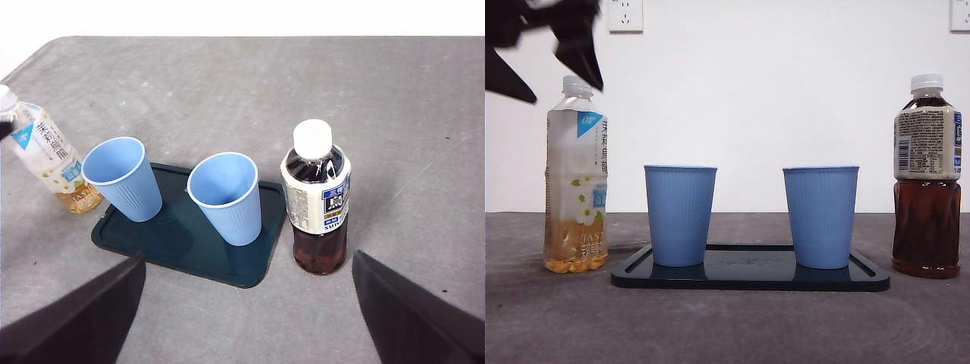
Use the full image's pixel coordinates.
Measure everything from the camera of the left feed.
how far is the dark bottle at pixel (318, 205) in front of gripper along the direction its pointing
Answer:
About 16.9 centimetres
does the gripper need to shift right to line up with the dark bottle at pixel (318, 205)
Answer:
Yes
